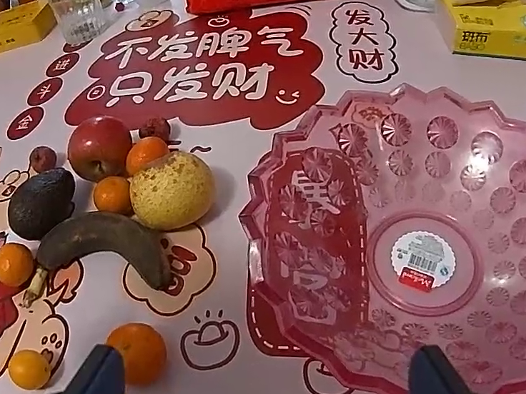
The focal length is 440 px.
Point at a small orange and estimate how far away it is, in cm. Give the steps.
Pixel: (140, 345)
Endpoints: (125, 324), (155, 381)
Apparent size = √((155 - 125)² + (381 - 324)²) = 64 px
True size ≈ 4.4 cm
Depth = focal length · true size / apparent size = 440 · 4.4 / 64 = 30.3 cm
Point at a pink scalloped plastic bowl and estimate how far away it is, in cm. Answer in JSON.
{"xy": [406, 220], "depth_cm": 35.8}
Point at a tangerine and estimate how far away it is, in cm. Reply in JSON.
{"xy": [13, 265], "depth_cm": 33.5}
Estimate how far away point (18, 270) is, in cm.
33.8
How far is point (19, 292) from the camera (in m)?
0.354
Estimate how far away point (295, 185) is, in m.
0.328
